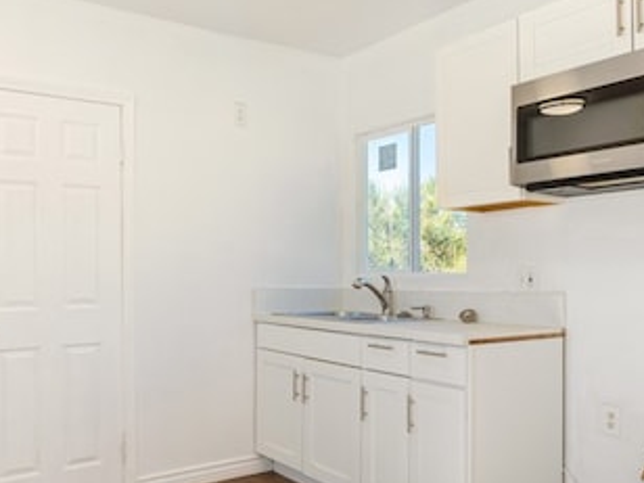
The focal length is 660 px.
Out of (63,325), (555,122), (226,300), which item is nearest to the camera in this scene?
(555,122)

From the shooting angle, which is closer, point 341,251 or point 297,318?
point 297,318

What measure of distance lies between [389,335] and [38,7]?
231 cm

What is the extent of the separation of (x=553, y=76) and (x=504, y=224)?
833mm

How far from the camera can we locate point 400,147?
3.96 meters

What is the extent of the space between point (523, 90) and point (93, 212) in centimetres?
212

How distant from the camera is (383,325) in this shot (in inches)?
120

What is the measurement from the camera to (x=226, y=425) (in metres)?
3.71

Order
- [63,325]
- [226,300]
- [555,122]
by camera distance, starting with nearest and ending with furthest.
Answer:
1. [555,122]
2. [63,325]
3. [226,300]

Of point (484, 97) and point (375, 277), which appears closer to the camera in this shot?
point (484, 97)

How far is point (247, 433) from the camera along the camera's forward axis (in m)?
3.79

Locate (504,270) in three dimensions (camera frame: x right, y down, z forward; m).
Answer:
(0.87, 0.14, 3.20)

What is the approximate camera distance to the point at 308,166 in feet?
13.7

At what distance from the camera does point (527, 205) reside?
9.97 feet

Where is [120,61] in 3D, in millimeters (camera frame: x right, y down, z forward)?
(-1068, -944, 3447)

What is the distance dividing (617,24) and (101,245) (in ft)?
8.19

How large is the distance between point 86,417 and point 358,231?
195 centimetres

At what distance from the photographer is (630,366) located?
270 centimetres

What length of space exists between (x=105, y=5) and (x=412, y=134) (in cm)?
181

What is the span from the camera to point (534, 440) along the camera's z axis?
9.06ft

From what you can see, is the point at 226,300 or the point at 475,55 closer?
the point at 475,55

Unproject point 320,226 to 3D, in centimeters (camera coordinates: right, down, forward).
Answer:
(-1, -9, 418)

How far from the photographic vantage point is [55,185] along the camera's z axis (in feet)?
10.5
